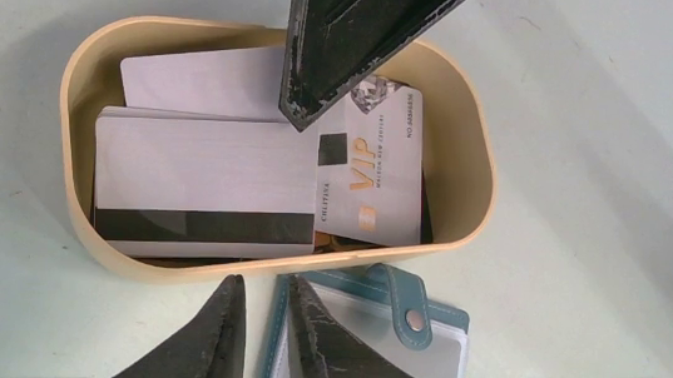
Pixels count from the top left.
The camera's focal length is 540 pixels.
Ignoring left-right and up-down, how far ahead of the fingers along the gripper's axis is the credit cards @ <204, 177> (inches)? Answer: 3 in or so.
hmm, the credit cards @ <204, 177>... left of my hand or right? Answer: The answer is left.
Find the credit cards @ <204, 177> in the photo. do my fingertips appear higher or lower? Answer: The fingertips are lower in the photo.
